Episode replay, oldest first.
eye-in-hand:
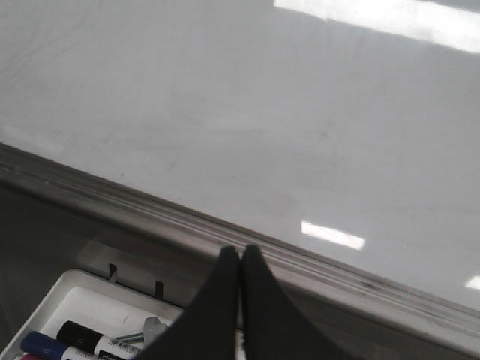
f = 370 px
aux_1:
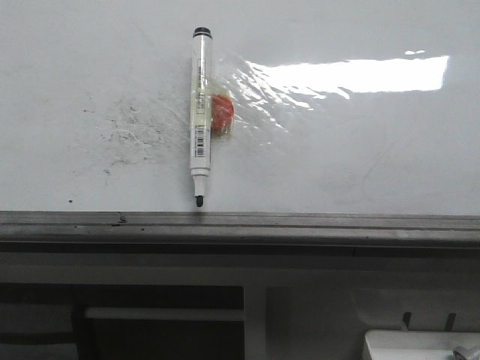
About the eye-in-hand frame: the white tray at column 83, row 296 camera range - 30.5 cm
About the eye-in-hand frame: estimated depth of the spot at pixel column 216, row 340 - 6.7 cm
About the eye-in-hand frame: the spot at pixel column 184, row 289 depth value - 29.2 cm
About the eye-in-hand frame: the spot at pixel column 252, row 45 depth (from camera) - 18.7 cm
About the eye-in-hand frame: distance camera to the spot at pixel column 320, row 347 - 6.6 cm
